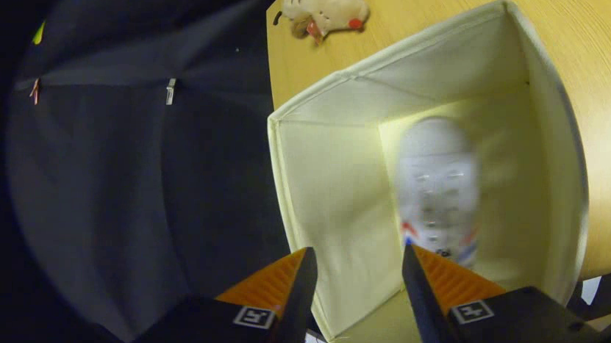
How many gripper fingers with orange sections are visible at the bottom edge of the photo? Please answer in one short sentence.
Two gripper fingers with orange sections are visible.
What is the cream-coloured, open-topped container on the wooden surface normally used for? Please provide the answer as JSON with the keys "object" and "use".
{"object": "cream-coloured open-topped container", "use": "storing and organising items"}
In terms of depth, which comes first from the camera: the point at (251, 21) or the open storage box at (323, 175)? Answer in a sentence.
Weighing the point at (251, 21) against the open storage box at (323, 175) for camera distance, the nearer is the open storage box at (323, 175).
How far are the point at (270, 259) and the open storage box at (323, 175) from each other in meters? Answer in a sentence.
A straight line from the point at (270, 259) to the open storage box at (323, 175) would be 0.671 m long.
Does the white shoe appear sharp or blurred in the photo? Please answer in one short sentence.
The white shoe appears blurred.
